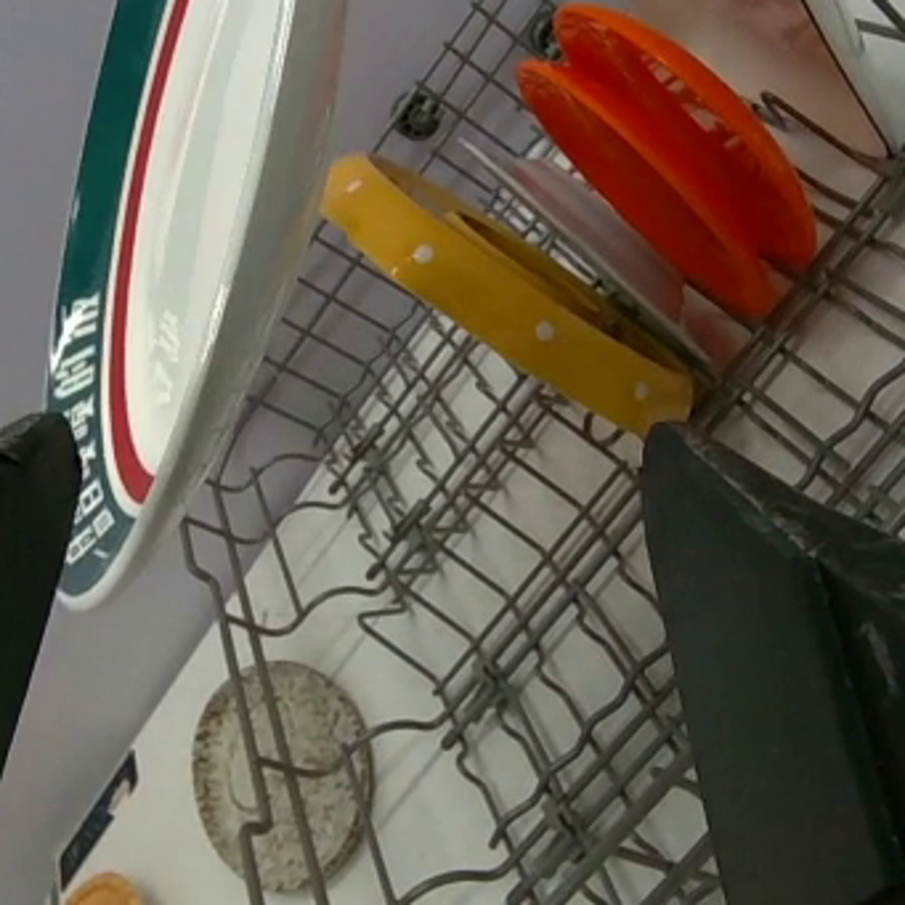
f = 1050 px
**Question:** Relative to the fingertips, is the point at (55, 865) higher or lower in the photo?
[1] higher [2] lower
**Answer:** 2

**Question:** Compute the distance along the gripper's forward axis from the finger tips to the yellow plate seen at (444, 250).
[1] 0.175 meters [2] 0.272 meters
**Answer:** 1

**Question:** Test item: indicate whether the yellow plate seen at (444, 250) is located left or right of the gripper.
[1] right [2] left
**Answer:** 1

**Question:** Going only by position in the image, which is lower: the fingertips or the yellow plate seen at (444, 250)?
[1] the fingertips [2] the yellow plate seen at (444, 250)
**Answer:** 1

